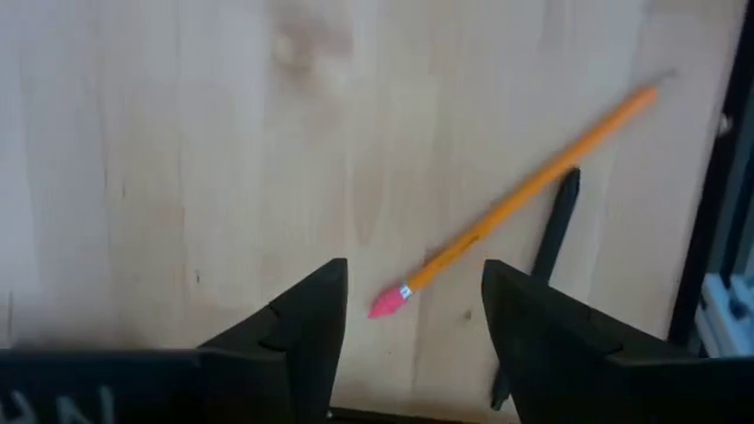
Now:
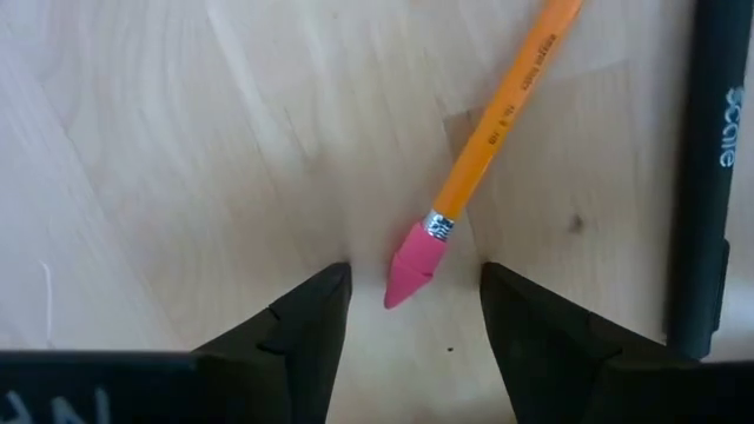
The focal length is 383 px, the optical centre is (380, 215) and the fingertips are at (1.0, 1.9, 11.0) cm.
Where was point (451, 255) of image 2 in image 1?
[407, 307]
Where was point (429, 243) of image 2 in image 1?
[398, 296]
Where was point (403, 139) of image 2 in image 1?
[405, 250]
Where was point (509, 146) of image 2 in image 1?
[447, 271]
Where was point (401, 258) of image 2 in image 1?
[384, 299]
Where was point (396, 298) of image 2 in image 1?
[374, 315]
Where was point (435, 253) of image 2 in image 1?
[399, 302]
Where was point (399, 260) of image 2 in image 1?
[383, 300]
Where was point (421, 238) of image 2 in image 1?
[396, 295]
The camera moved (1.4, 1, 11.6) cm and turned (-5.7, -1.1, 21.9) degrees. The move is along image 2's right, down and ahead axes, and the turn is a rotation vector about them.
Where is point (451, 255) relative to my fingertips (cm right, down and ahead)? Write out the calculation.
Same point in image 1: (407, 307)
Lens distortion: small, but the point shifts too little to triangulate reliably
Depth ≈ 10.6 cm
Right of the camera = (x - centre x) * depth / focal length = (451 - 380) * 10.6 / 383 = 2.0 cm
Down from the camera = (y - centre y) * depth / focal length = (255 - 215) * 10.6 / 383 = 1.1 cm
From the fingertips = (right, down, depth) - fingertips = (2.0, 1.1, 10.6) - (1.0, 1.9, 11.0) = (1.0, -0.8, -0.4) cm
Between the fingers? yes
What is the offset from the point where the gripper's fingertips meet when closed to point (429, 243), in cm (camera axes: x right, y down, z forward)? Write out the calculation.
Same point in image 1: (398, 296)
Lens distortion: small
Without the rotation = (398, 296) rotated by (5.7, 1.1, -21.9) degrees = (426, 244)
Shift in x = 426 - 429 = -3 px, too small to triangulate
Depth ≈ 9.8 cm
Right of the camera = (x - centre x) * depth / focal length = (429 - 380) * 9.8 / 383 = 1.3 cm
Down from the camera = (y - centre y) * depth / focal length = (243 - 215) * 9.8 / 383 = 0.7 cm
From the fingertips = (right, down, depth) - fingertips = (1.3, 0.7, 9.8) - (1.0, 1.9, 11.0) = (0.3, -1.2, -1.2) cm
Between the fingers? maybe
